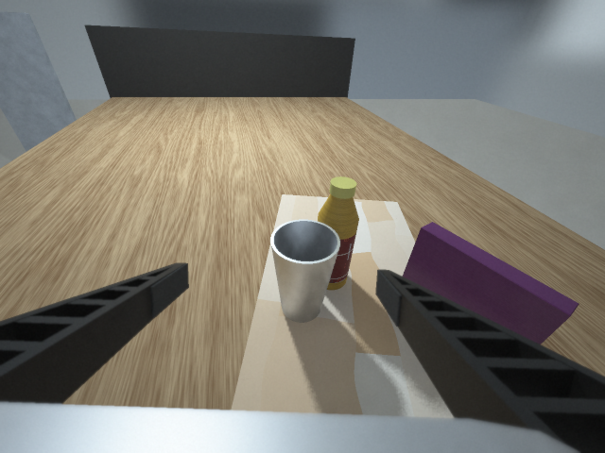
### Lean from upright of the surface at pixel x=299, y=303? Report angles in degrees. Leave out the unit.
6

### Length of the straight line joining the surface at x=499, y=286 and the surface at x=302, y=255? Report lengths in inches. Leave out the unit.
8.5

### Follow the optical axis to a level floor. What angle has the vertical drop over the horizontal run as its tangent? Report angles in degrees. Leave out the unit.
36

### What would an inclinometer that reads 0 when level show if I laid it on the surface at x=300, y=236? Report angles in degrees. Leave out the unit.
84

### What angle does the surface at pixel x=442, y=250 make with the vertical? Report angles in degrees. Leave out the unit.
0

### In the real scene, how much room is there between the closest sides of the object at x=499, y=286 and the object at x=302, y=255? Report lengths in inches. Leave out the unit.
4.5

